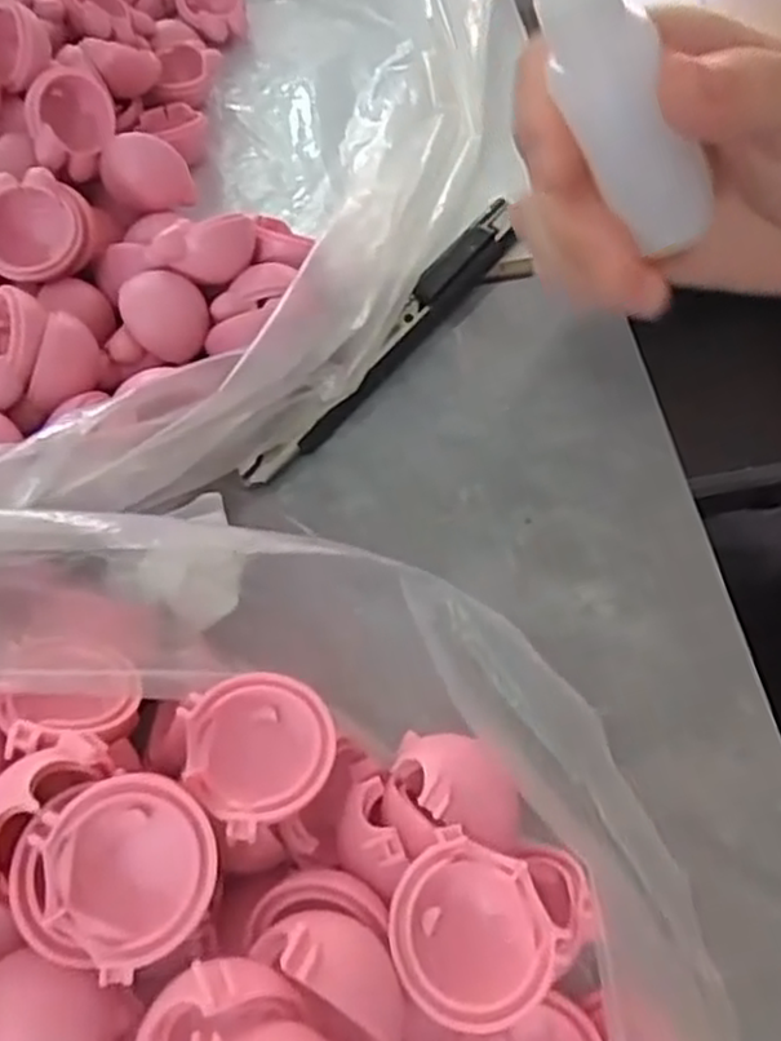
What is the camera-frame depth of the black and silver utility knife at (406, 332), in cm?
27.7
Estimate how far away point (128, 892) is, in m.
0.152
